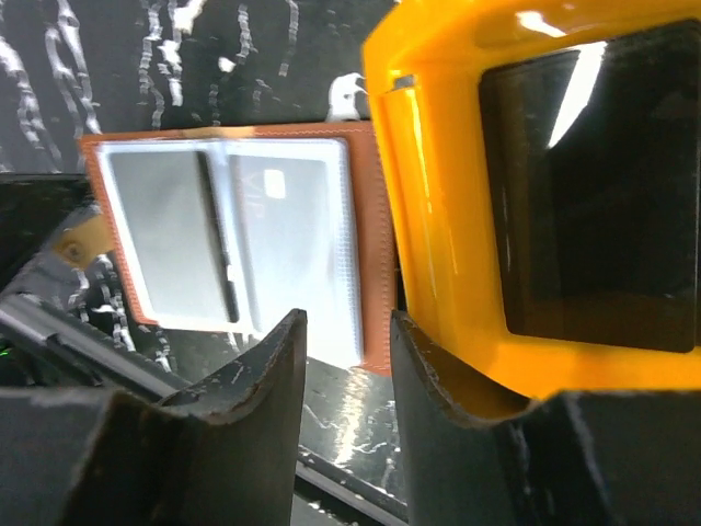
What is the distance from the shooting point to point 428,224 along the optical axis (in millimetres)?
127

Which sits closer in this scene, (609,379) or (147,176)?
(609,379)

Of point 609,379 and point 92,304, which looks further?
point 92,304

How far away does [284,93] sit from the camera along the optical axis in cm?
16.9

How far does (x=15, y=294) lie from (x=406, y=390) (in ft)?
1.28

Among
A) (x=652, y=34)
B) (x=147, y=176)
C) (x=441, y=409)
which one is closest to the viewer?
(x=441, y=409)

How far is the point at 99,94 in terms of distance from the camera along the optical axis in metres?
0.21

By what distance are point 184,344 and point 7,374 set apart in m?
0.20

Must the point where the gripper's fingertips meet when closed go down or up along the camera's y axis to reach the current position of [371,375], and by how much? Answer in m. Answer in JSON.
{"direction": "down", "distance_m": 0.032}

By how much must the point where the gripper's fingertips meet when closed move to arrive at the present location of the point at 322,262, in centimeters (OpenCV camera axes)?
(-1.1, -2.1, 2.1)

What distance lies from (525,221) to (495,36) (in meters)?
0.06

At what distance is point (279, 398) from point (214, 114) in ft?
0.47

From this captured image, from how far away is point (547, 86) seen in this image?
124mm

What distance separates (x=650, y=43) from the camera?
0.11m

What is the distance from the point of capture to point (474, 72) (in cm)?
12.7

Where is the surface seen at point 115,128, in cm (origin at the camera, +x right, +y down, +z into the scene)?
(-12.4, -7.2, 22.0)

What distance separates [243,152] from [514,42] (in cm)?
10.5

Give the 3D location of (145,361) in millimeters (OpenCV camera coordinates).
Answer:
(-144, 64, 293)

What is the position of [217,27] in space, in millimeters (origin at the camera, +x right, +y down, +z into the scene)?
(-55, -96, 171)

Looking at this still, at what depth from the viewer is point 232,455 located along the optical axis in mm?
58

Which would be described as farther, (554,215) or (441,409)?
(554,215)

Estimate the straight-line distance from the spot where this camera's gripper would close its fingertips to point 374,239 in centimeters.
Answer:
3.3

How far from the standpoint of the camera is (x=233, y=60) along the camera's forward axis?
17.3 centimetres

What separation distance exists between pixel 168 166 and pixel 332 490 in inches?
7.93

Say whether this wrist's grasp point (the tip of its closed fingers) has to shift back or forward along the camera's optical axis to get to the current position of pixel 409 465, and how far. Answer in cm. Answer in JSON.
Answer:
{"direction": "back", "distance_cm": 4.5}

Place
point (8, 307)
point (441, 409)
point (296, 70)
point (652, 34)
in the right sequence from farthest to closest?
point (8, 307)
point (296, 70)
point (652, 34)
point (441, 409)

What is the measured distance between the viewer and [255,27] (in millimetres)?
164
